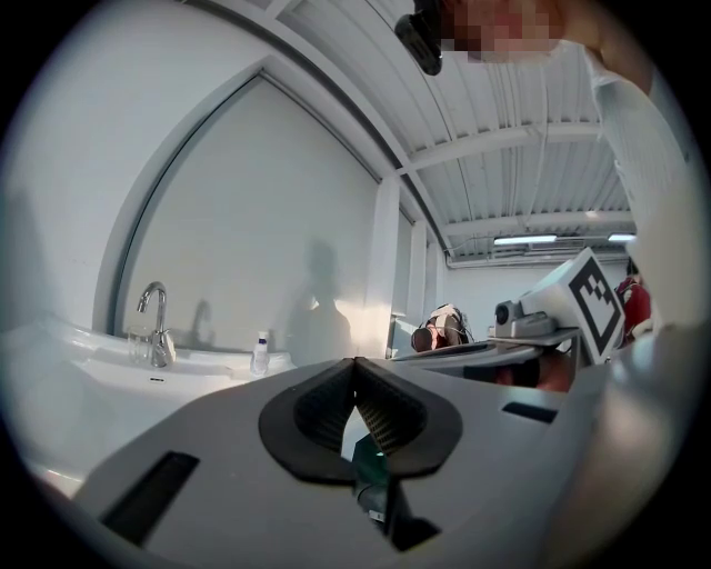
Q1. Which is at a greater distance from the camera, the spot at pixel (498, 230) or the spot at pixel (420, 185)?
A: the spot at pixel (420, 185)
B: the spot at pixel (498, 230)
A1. B

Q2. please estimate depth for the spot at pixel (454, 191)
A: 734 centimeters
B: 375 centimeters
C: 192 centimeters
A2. C

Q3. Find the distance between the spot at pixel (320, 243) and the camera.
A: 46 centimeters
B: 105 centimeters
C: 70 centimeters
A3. B

